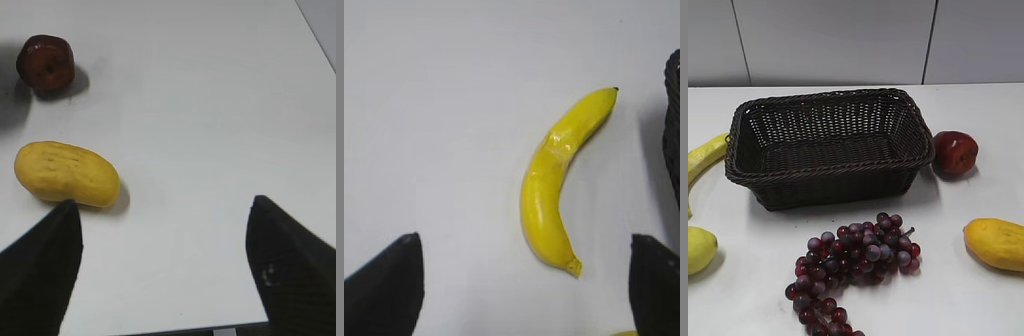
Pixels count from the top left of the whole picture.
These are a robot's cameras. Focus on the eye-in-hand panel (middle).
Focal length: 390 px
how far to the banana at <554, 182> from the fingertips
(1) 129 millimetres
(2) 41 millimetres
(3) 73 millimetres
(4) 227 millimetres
4
